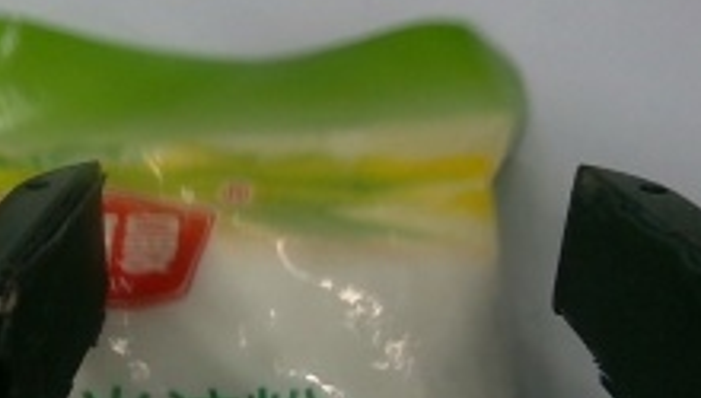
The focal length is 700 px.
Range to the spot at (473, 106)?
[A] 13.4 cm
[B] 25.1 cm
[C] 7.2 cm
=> A
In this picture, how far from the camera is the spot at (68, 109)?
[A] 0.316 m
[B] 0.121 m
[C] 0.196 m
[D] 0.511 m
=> B
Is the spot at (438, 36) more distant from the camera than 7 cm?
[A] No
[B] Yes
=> B
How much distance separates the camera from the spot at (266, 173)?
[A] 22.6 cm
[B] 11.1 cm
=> B
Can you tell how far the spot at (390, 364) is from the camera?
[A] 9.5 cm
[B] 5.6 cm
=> A
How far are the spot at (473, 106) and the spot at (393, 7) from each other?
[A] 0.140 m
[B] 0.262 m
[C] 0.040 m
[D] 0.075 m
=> C
